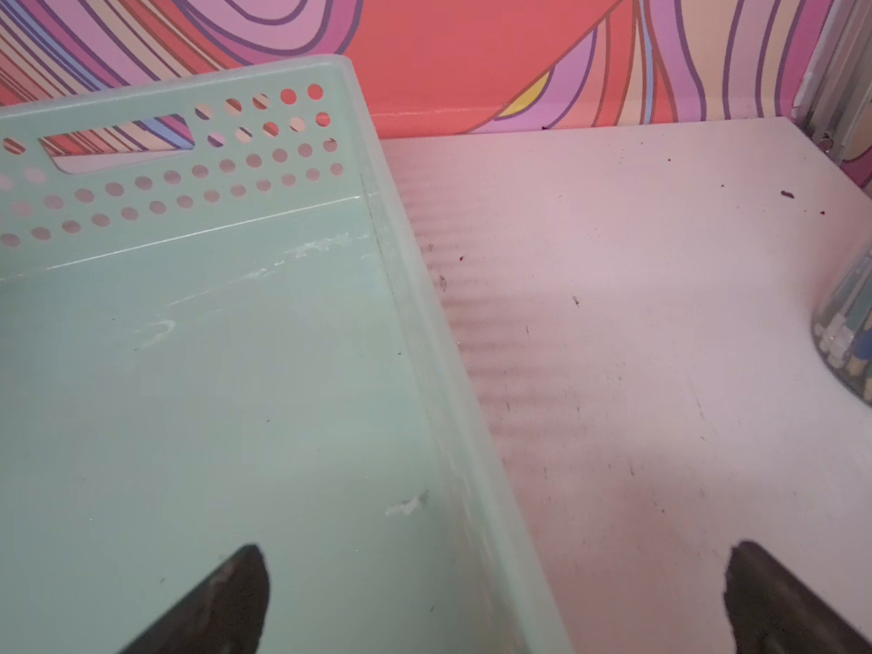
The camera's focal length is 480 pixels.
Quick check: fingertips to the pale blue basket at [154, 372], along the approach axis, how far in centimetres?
12.1

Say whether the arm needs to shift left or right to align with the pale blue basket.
left

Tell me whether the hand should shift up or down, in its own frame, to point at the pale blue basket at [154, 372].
down

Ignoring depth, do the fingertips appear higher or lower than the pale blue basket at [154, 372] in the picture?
lower

